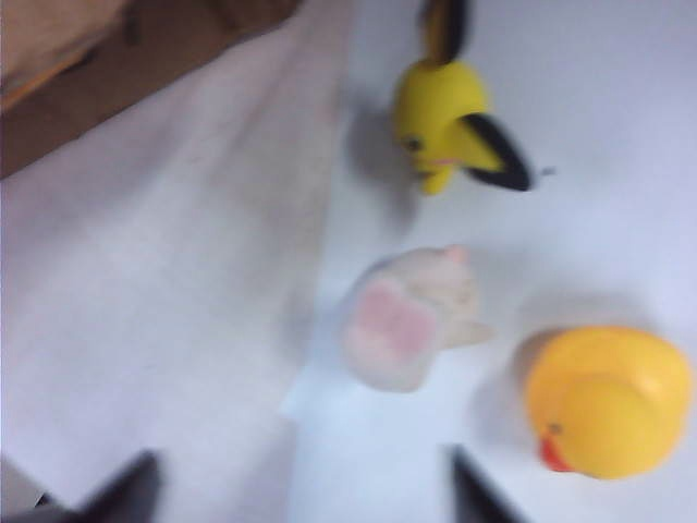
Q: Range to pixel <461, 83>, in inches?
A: 5.6
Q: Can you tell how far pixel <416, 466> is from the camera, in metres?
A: 0.169
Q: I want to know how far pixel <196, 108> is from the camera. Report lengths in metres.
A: 0.210
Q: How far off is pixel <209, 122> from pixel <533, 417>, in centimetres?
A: 16.6
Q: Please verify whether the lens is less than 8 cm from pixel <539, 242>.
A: No.
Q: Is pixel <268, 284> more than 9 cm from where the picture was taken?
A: Yes.
